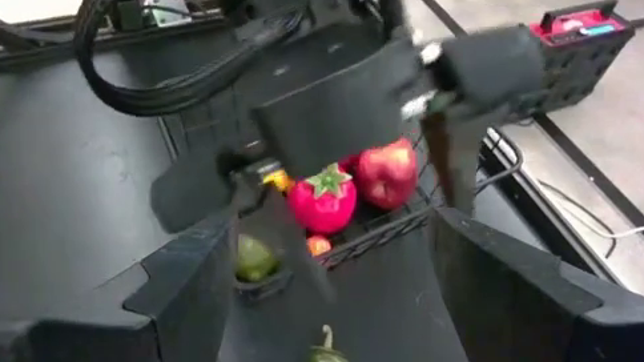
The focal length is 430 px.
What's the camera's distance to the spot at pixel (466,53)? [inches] 7.4 in
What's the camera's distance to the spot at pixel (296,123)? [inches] 5.6 in
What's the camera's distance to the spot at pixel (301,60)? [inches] 6.7 in
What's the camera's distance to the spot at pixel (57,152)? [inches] 19.2 in
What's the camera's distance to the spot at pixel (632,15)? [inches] 95.4 in
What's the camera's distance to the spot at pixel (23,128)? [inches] 19.8 in
